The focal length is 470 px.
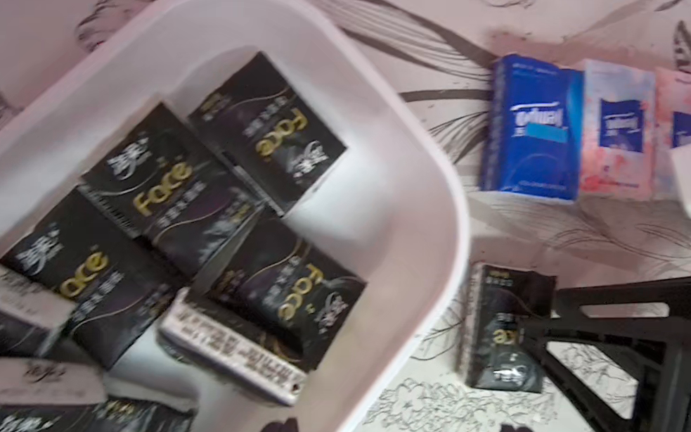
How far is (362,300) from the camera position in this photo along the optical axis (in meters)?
0.25

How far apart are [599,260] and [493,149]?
106 mm

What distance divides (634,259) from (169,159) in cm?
28.1

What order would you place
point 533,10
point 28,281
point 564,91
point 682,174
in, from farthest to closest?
point 533,10, point 564,91, point 28,281, point 682,174

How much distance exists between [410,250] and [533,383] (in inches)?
3.89

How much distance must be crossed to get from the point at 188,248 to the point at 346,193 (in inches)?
3.25

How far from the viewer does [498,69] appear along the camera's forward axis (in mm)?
254

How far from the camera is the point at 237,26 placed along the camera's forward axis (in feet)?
0.71

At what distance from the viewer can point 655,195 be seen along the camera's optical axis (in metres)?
0.26

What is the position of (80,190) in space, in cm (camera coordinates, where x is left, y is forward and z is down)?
(11.2, 21.9, -1.1)

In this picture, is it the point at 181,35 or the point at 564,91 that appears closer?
the point at 181,35

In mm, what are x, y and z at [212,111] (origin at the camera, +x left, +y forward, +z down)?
(59, 223, -45)

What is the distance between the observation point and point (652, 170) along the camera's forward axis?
0.856 ft

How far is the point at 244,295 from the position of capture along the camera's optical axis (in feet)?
0.74

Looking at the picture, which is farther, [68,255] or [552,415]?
[552,415]

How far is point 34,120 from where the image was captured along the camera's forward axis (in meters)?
0.17

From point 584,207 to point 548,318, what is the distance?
86mm

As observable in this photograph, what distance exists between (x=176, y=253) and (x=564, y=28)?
254 mm

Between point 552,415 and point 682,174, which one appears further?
point 552,415

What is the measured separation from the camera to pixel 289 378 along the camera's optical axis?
207mm

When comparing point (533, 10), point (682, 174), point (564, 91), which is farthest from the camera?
point (533, 10)

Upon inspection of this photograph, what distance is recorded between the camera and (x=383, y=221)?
0.26 m

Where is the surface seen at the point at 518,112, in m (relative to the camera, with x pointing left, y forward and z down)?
(-0.093, 0.243, -0.052)
